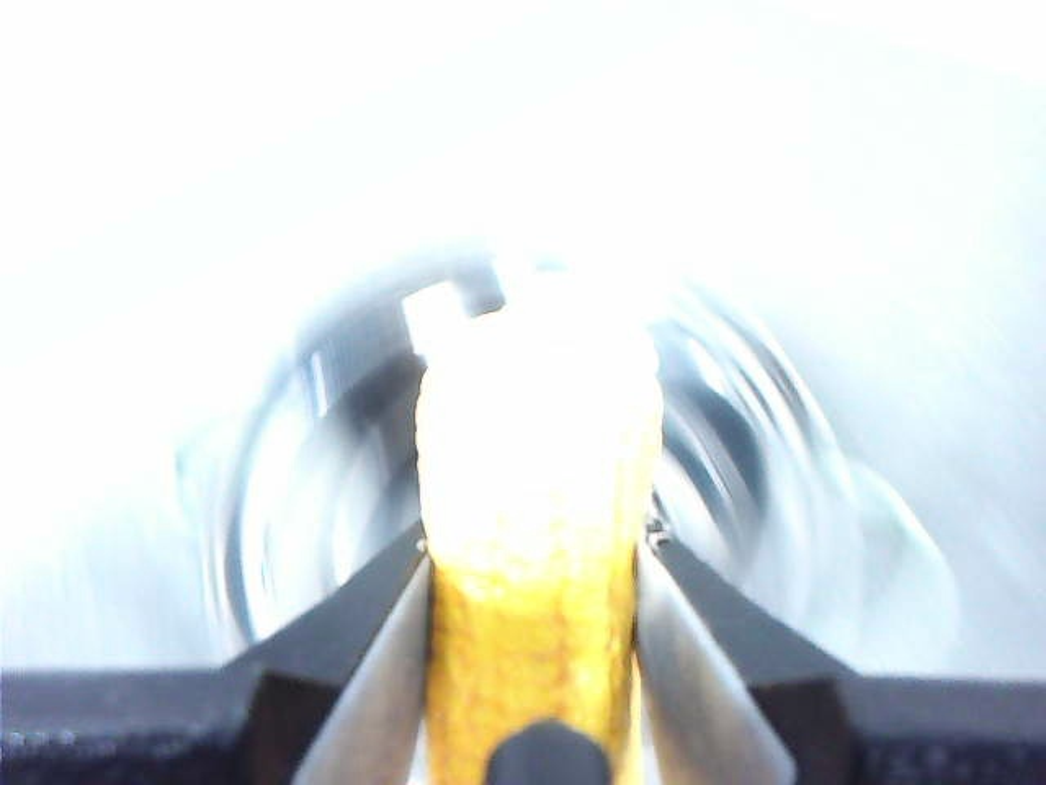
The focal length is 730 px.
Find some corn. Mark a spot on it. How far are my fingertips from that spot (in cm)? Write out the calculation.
Where the fingertips would meet: at (535, 532), depth ≈ 13.4 cm
Corn: at (540, 409), depth ≈ 10.0 cm
Forward = object depth - fingertip depth = 10.0 - 13.4 = -3.4 cm
Right of the fingertips ≈ 0.1 cm
Down from the fingertips ≈ -2.3 cm
Distance = sqrt(forward^2 + right^2 + down^2) = sqrt((-3.4)^2 + 0.1^2 + (-2.3)^2) = 4.1 cm
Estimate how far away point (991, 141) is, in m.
0.488
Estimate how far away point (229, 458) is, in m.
0.296
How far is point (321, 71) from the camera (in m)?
0.597
